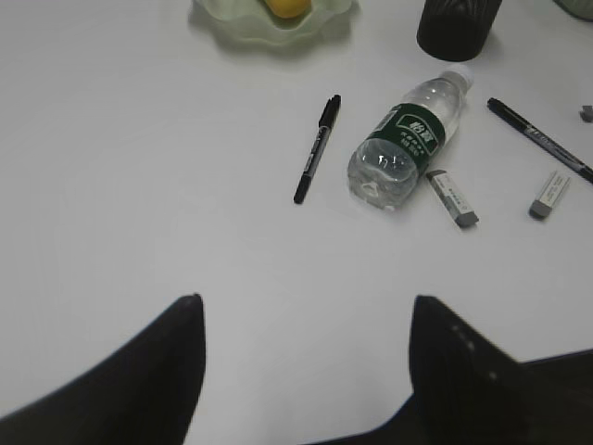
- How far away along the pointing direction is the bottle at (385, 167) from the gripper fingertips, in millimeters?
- Estimated 265 millimeters.
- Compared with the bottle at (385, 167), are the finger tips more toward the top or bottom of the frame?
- The finger tips are nearer the bottom of the frame than the bottle at (385, 167).
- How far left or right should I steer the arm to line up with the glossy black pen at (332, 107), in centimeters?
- Estimate: 3.1 centimeters right.
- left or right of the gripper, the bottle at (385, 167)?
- Looks like right.
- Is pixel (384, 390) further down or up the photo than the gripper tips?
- In the photo, pixel (384, 390) appears further down.
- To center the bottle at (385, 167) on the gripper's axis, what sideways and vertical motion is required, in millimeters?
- You'd move 70 millimeters right and 32 millimeters down.
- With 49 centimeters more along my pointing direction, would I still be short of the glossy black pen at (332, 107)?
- No.
